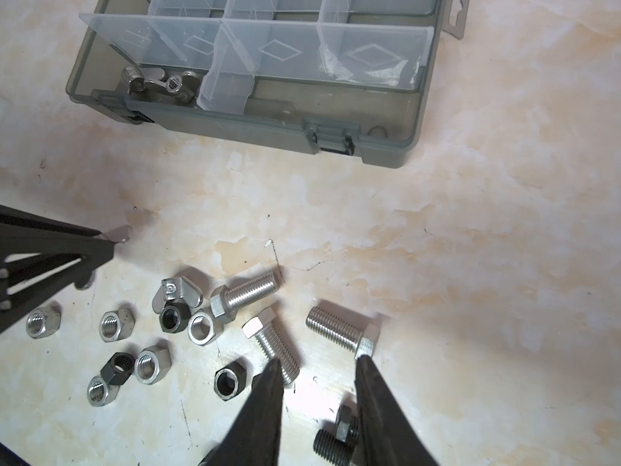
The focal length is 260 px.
The depth of the black screw at pixel (330, 445) is 7 inches.
The depth of pixel (515, 338) is 7 inches.
The depth of pixel (230, 397) is 8 inches.
The depth of pixel (423, 397) is 7 inches.
The depth of pixel (448, 70) is 8 inches.
The depth of pixel (543, 411) is 6 inches.
Depth-wise, of pixel (160, 314) and pixel (585, 203), the nearer is pixel (585, 203).
Between the black screw at pixel (330, 445) and pixel (543, 411), the distance is 5 inches.
